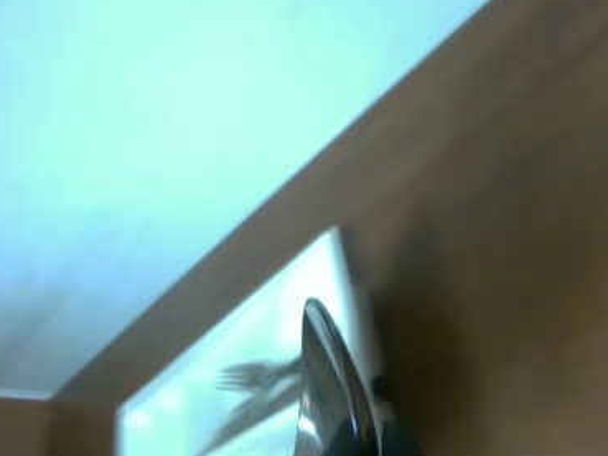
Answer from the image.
which farther the surface at (285, 353) vs the surface at (397, 252): surface at (285, 353)
estimated 3D distance, the surface at (397, 252) to the surface at (602, 336) (cm): 17.9
viewer distance to the surface at (249, 376) (cm): 54.2
measured depth of the surface at (233, 211) (cm): 65.1
closer one (the surface at (406, 420), the surface at (602, 336)): surface at (602, 336)
